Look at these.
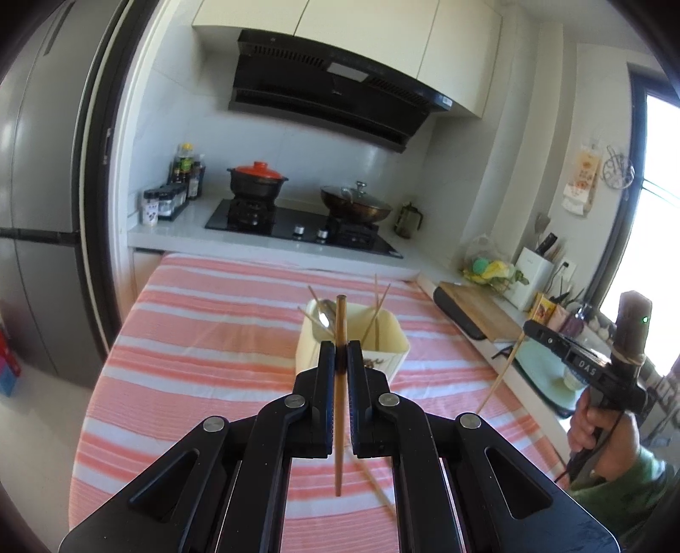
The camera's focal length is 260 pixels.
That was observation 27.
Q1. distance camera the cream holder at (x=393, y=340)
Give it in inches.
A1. approx. 17.3 in

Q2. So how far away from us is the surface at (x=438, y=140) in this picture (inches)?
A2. approx. 47.8 in

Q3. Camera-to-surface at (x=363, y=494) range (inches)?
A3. approx. 10.6 in

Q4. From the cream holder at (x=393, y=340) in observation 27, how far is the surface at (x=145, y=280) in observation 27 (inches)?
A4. approx. 30.7 in

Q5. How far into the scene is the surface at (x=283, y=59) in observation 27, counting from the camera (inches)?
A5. approx. 29.2 in

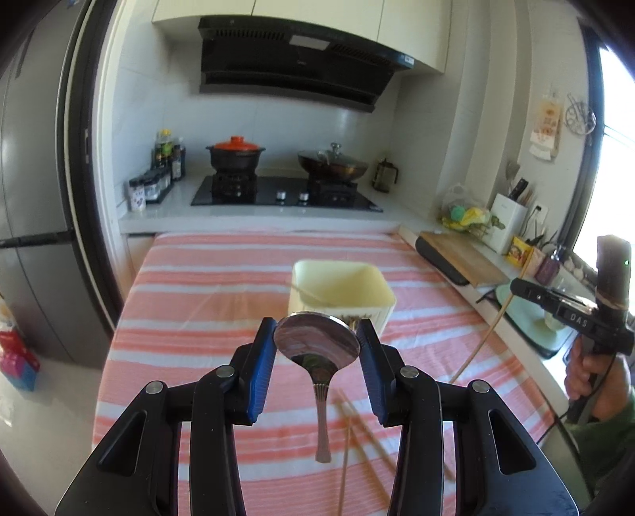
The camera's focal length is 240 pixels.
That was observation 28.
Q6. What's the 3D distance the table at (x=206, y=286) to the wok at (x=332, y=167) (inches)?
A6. approx. 26.0 in

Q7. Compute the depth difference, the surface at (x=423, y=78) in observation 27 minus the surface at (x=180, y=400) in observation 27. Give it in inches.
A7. approx. 17.9 in

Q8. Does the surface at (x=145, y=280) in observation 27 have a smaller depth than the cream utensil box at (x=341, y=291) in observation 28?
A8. no

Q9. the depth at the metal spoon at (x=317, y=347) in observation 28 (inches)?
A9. approx. 4.6 in

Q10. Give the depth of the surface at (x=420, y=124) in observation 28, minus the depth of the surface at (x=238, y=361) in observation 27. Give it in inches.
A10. 23.5 in

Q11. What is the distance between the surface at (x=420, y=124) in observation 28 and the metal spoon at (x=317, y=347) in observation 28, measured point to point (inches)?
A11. approx. 50.7 in

